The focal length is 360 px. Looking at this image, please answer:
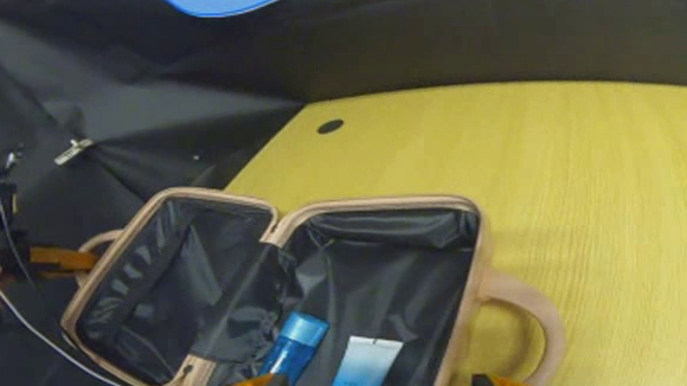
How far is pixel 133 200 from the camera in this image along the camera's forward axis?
0.80 metres

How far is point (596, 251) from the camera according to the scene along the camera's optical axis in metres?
0.28

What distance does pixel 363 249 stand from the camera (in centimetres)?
37.5

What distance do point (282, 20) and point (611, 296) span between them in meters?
0.70

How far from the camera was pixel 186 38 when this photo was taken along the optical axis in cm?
57.5

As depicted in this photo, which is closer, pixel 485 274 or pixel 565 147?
pixel 485 274

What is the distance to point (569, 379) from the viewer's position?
0.659ft

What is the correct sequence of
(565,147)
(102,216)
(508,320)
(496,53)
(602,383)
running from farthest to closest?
(102,216) > (496,53) > (565,147) > (508,320) > (602,383)

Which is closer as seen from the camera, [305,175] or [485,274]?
[485,274]

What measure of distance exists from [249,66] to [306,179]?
32.9 centimetres

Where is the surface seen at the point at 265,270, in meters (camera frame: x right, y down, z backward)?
(-0.078, 0.085, -0.346)

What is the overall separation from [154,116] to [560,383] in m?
0.83

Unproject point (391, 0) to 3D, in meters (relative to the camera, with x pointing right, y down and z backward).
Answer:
(0.069, -0.378, -0.504)

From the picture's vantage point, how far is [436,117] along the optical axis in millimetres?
558

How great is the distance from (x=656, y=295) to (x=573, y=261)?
3.84 inches

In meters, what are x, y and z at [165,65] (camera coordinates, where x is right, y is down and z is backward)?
(-0.354, -0.312, -0.598)

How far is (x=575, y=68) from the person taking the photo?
18.72 inches

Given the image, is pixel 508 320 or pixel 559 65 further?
pixel 559 65

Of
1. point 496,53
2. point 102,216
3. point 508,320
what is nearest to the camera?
point 508,320

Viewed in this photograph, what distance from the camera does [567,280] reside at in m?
0.27

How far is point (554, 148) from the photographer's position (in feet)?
1.33

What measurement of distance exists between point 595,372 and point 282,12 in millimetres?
749

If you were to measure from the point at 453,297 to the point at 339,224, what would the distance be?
151 mm
